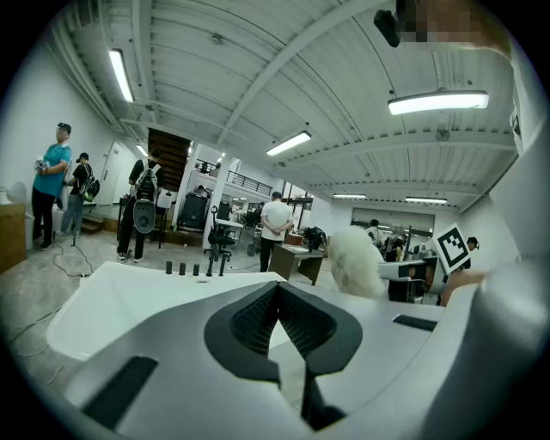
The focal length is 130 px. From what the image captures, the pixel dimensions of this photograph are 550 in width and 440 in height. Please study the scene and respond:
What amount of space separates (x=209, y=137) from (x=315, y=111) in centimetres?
250.7

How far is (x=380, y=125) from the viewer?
1347mm

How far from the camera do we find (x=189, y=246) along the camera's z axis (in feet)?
9.043

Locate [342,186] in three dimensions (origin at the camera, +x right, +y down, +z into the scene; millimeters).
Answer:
(2256, -1070, 4052)

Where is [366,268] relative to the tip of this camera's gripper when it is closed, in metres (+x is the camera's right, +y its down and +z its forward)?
(0.132, 0.024, 0.059)

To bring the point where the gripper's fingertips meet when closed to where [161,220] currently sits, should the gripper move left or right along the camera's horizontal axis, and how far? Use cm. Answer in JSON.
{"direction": "left", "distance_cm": 229.3}

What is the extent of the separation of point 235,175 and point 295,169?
3.019 metres

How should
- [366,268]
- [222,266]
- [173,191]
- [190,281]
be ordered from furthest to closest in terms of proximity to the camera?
[173,191] → [222,266] → [190,281] → [366,268]

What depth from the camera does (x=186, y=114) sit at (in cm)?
194.3

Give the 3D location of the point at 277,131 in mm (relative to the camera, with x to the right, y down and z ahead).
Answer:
(27, -1714, 2290)

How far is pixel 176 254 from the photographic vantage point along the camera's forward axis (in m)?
2.126

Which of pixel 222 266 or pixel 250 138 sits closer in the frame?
pixel 222 266

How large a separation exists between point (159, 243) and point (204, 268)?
1.170 m

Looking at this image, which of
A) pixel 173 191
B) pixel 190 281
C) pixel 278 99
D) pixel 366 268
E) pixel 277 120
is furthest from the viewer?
pixel 173 191

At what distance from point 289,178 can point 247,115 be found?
264.9cm

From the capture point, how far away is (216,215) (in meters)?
3.133

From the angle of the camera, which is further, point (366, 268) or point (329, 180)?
point (329, 180)

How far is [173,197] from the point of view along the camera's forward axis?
3.072m

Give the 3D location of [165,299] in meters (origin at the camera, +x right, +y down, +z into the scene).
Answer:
(-0.755, 0.556, 0.641)

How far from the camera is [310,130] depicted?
2.017 metres

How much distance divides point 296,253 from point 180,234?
270.1 centimetres

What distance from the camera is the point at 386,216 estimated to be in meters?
4.182

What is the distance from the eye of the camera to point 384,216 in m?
4.229

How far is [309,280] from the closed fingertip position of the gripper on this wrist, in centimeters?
232.2

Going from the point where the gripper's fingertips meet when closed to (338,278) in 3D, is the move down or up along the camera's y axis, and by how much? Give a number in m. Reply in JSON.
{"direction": "down", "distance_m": 0.060}

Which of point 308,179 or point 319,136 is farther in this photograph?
point 308,179

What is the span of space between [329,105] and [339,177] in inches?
101.86
